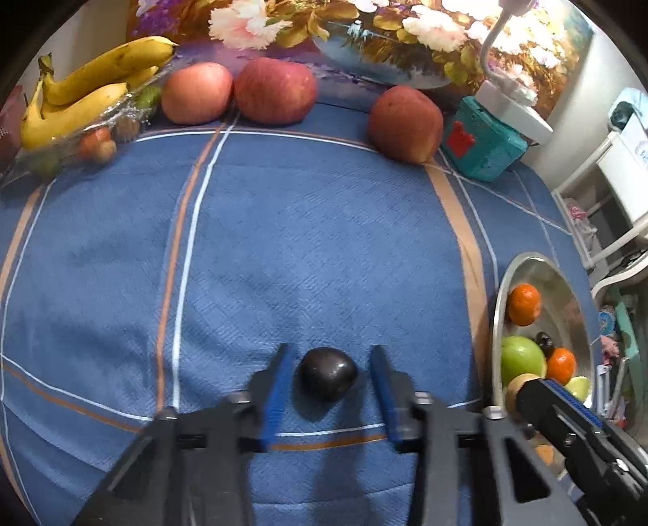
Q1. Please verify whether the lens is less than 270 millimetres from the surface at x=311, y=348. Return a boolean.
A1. true

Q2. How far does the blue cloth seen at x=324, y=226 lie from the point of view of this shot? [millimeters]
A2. 157 millimetres

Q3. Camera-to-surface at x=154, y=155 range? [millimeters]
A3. 149 millimetres

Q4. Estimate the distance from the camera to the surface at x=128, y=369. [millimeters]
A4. 96 millimetres

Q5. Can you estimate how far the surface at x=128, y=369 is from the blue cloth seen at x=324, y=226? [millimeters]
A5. 147 millimetres

